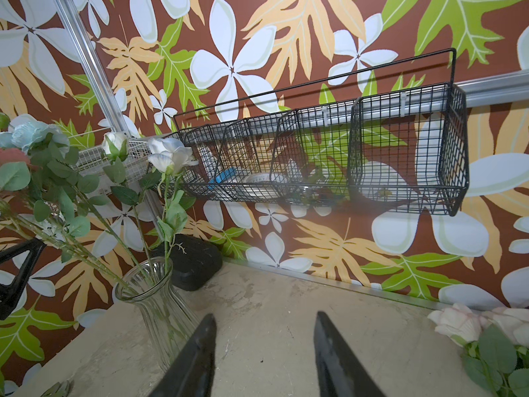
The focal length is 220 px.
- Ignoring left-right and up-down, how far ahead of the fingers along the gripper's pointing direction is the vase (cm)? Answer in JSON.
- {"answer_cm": 21.2}
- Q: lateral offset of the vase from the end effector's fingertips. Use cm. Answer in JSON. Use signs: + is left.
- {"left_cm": 17.4}
